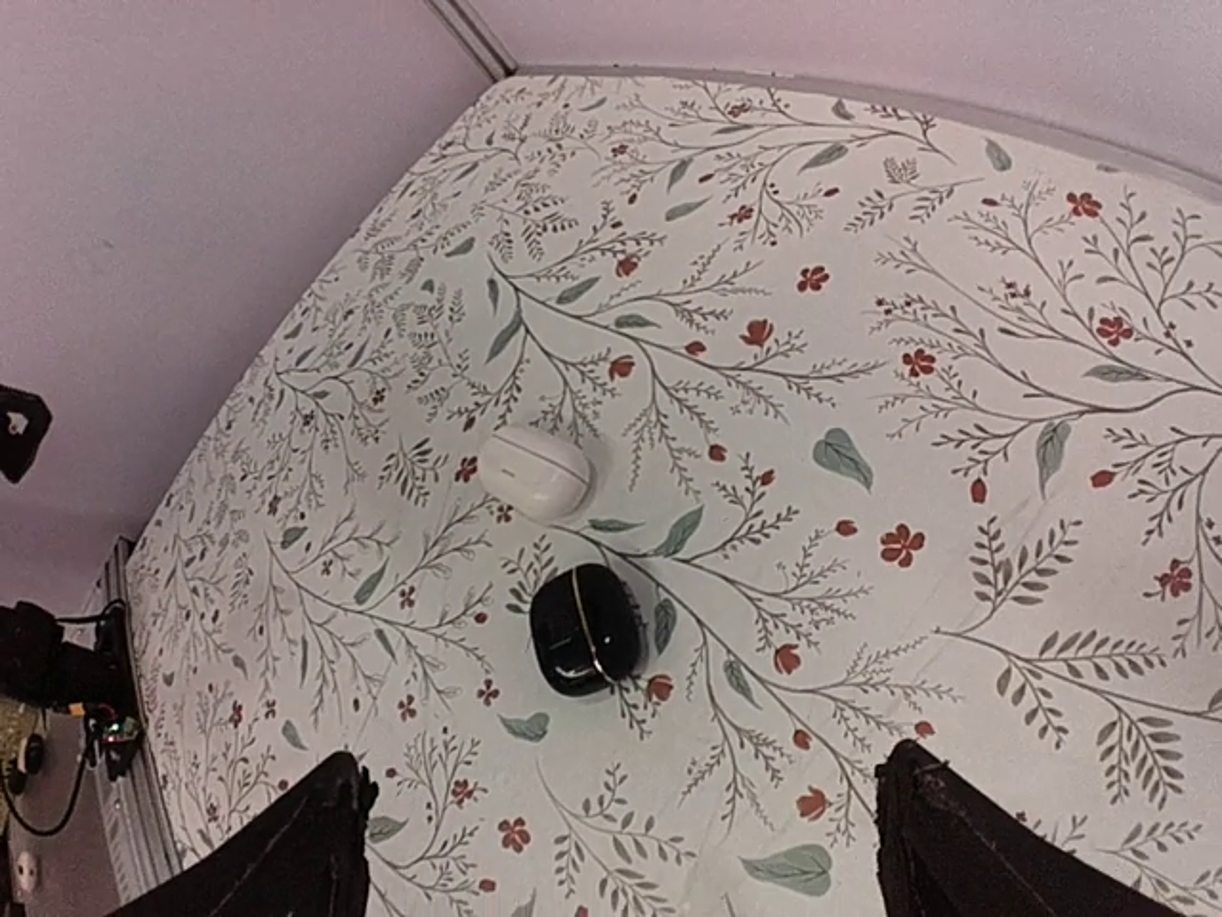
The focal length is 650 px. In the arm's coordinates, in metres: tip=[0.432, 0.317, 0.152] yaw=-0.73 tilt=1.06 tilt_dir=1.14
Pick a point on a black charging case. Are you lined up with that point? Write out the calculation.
Black charging case: pixel (583, 612)
Going straight down, the gripper lands at: (814, 788)
Error right in the image ≈ -0.079 m
Error up in the image ≈ 0.076 m
Image right, in the arm's axes = (cos(yaw), sin(yaw)) = (cos(-0.73), sin(-0.73)) = (0.745, -0.667)
Image up, in the arm's axes = (-sin(yaw), cos(yaw)) = (0.667, 0.745)
Move = error right · image right + error up · image up = -0.079 · (0.745, -0.667) + 0.076 · (0.667, 0.745) = (-0.008, 0.109) m
Goal = tip + move = (0.432, 0.317) + (-0.008, 0.109) = (0.424, 0.426) m
Length of the move = √((-0.008)² + 0.109²) = 0.109 m
Lined up (within 0.02 m)? 0.109 ≥ 0.02, so no
